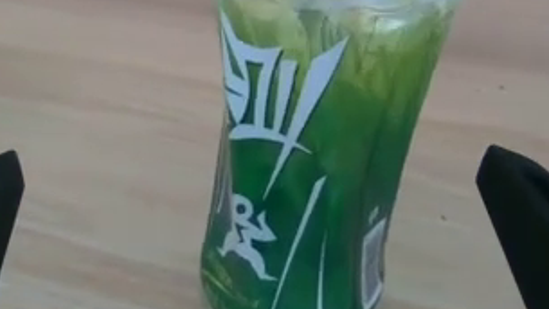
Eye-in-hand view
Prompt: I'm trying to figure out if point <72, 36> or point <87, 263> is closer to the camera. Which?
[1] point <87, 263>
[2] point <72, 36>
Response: 1

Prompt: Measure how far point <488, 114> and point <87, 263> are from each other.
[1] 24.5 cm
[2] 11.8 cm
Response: 1

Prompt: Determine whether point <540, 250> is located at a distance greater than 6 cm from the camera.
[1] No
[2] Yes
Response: 2

